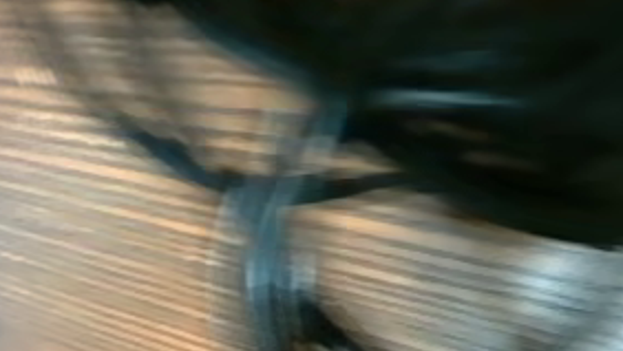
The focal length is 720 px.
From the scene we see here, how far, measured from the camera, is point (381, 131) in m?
0.110

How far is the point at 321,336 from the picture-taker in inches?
5.48

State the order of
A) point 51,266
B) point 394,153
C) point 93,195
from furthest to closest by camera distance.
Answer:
point 51,266 → point 93,195 → point 394,153

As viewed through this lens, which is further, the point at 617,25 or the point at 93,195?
the point at 93,195

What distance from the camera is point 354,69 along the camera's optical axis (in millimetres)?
108

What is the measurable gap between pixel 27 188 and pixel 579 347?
12.5 centimetres

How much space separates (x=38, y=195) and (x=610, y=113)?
0.127 m

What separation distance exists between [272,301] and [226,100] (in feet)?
0.139

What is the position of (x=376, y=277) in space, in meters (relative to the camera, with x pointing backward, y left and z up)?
(-0.124, -0.011, -0.018)

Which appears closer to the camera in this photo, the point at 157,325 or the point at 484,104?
the point at 484,104

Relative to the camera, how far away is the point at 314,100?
0.114m

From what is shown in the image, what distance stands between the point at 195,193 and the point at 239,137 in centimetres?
1.9

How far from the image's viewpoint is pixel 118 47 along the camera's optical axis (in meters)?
0.131

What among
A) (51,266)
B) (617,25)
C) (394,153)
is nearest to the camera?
(617,25)

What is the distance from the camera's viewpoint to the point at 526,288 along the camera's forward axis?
0.109 m

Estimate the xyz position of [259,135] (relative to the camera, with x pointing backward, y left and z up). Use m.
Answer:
(-0.123, 0.009, 0.007)

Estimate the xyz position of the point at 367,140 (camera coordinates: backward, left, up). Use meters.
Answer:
(-0.112, -0.009, 0.005)

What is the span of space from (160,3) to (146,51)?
10 millimetres

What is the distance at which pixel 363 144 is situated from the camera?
4.45 inches

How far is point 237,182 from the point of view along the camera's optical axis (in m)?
0.132

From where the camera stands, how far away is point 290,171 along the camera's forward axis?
12.4 cm

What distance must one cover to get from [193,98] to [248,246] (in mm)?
30
